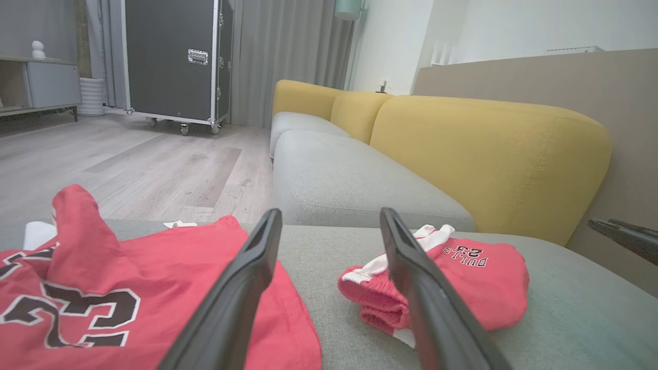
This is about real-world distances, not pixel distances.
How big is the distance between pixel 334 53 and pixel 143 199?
3012 mm

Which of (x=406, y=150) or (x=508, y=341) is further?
(x=406, y=150)

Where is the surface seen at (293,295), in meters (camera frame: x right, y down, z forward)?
(-0.035, 0.097, 0.245)

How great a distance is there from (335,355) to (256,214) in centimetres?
104.3

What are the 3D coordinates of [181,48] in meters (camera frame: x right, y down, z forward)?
(-1.214, -1.225, 2.007)

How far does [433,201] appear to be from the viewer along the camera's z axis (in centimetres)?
74.5

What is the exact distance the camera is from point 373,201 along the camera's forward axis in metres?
0.667

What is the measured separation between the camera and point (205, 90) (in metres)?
2.175

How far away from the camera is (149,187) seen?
1.229 m

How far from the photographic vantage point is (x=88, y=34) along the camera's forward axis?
2.248m

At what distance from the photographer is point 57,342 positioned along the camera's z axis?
0.498ft

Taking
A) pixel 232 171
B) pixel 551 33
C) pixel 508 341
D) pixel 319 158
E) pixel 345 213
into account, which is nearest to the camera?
pixel 508 341

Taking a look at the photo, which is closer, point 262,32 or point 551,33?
point 551,33

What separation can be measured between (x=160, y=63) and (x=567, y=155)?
2642 millimetres

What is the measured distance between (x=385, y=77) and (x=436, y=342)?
8.028 ft

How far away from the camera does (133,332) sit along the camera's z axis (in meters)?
0.182

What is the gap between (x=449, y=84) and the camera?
144.7cm

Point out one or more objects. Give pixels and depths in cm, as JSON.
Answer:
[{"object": "black wheeled case", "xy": [171, 62], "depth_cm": 203.3}]
